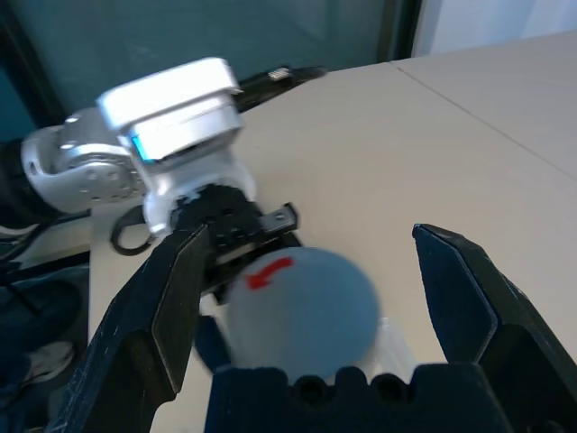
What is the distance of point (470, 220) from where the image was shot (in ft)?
1.271

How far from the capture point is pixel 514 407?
0.244 feet

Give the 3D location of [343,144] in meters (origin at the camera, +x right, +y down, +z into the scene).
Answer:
(0.088, -0.104, 0.517)

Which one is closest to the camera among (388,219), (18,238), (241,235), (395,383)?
(395,383)

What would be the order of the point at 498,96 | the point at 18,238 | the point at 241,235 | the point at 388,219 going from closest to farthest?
the point at 241,235
the point at 18,238
the point at 388,219
the point at 498,96

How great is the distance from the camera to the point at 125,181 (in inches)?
10.37

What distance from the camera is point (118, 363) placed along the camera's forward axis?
73 millimetres

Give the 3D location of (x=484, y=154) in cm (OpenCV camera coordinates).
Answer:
(27.3, -8.4, 48.0)

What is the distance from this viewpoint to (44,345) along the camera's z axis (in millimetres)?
1053

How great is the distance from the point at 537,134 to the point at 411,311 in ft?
1.258

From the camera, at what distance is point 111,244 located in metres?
0.385

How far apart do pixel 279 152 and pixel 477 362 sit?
44.9 centimetres

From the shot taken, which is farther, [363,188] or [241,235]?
[363,188]

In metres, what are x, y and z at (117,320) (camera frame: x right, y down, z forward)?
(-0.037, 0.024, 0.080)

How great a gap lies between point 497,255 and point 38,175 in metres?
0.397

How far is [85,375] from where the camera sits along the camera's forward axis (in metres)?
0.068

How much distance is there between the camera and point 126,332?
0.253 ft

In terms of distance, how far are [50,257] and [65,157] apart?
1239 mm

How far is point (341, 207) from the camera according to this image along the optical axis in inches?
16.34

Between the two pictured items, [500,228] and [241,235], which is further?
[500,228]

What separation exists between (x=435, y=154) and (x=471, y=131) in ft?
0.309

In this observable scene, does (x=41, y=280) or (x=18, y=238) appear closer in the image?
(x=18, y=238)

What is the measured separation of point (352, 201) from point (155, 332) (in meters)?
0.362
